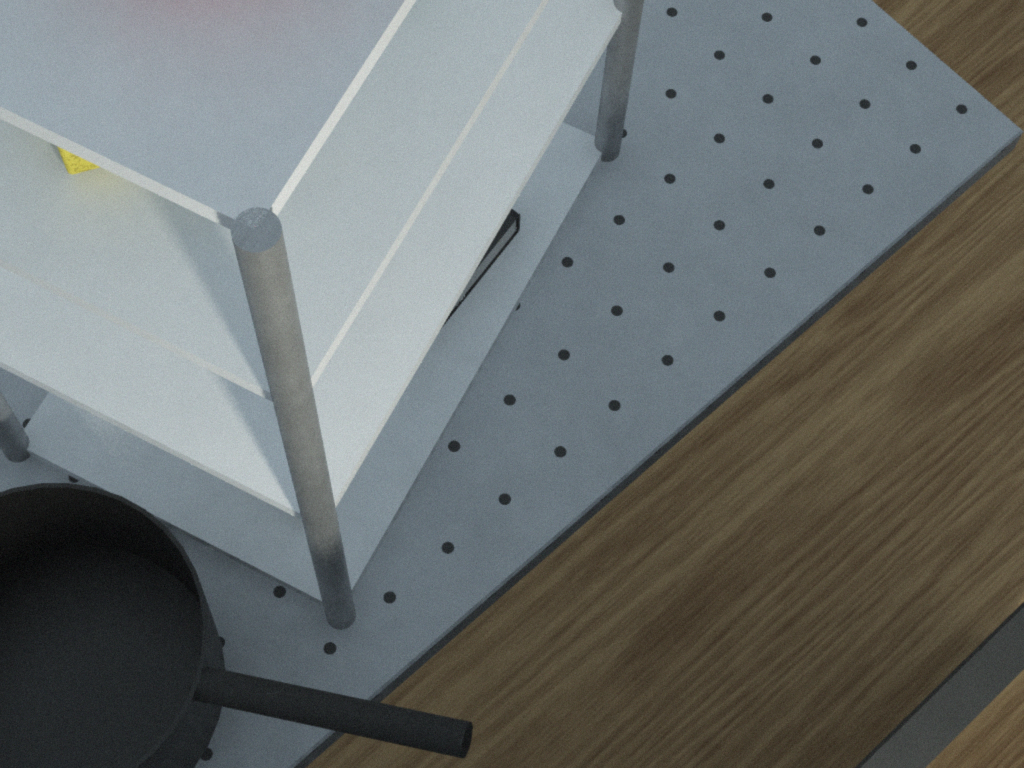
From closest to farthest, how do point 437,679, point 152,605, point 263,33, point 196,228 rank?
point 263,33 < point 196,228 < point 152,605 < point 437,679

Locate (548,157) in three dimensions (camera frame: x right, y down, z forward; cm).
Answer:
(2.7, -16.9, 134.8)

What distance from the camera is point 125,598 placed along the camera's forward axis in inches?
47.82

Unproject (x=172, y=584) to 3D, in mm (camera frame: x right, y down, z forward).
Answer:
(-229, 135, 1219)

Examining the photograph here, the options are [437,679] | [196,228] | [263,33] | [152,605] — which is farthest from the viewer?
[437,679]

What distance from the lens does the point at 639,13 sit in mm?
1189

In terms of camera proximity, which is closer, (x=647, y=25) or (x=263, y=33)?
(x=263, y=33)

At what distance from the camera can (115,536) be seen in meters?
1.202

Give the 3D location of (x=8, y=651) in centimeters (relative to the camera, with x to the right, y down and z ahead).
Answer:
(-33.4, 17.7, 119.8)

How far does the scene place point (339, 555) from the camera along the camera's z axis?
42.42 inches

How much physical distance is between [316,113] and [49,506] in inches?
20.22

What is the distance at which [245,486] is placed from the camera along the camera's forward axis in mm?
1050

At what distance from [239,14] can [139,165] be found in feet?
0.263

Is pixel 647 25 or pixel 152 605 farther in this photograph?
pixel 647 25

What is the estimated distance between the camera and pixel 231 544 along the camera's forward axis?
4.014 feet

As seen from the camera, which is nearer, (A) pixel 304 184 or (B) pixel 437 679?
(A) pixel 304 184

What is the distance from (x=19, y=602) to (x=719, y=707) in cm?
101.6

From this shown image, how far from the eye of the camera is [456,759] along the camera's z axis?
1.998 meters

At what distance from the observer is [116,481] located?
123.9cm

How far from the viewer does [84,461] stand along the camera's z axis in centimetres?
124.4

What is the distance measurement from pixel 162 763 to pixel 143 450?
242mm

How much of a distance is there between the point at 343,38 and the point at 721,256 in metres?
0.631

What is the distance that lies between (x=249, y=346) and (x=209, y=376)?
196mm
